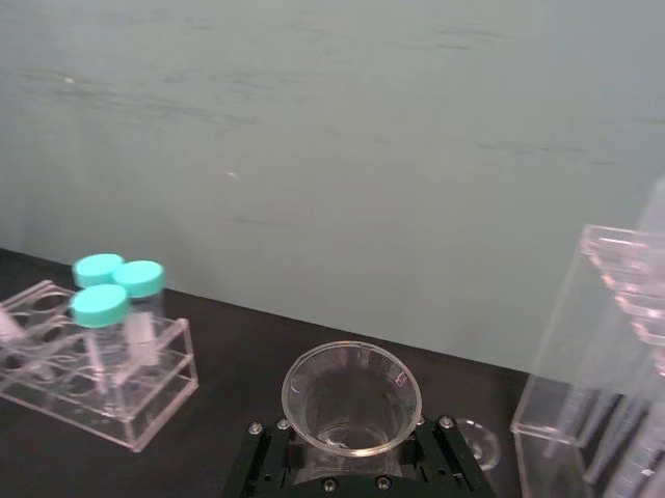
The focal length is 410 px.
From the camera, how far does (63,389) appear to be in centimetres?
31.7

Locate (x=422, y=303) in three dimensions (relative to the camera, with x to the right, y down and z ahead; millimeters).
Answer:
(156, 93, 704)

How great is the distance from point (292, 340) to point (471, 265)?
348 mm

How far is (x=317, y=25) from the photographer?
551mm

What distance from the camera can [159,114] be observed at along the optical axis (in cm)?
69.3

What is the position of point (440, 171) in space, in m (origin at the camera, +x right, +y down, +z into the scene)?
(0.156, -0.112, 0.586)

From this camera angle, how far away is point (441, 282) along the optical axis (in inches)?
26.45

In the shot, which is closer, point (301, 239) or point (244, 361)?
point (244, 361)

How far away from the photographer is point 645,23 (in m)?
0.449

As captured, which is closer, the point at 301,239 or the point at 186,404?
the point at 186,404

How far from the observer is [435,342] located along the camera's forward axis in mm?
737

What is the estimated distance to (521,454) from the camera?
0.315 metres

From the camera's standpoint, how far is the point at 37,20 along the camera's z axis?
688 millimetres

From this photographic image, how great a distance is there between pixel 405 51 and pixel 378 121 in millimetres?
97

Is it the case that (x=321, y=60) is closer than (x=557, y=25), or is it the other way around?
(x=557, y=25)

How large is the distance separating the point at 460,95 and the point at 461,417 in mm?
396

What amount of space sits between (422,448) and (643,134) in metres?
0.542
